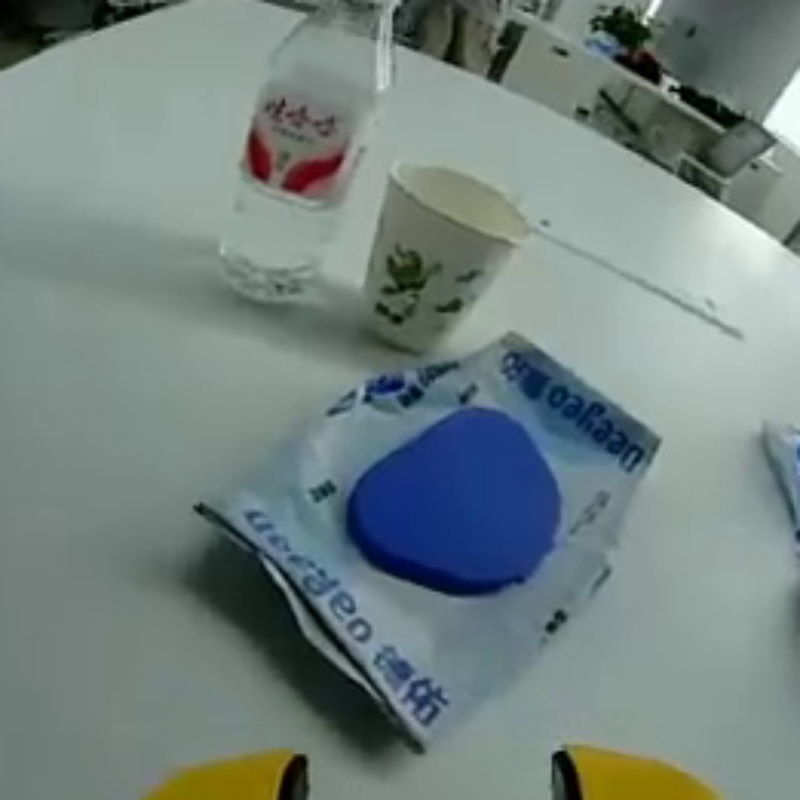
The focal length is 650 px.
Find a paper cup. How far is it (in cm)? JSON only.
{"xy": [449, 231], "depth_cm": 27.0}
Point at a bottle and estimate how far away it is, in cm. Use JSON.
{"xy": [320, 102], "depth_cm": 23.3}
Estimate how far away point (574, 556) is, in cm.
26.9
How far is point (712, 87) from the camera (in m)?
4.32
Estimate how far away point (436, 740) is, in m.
0.20
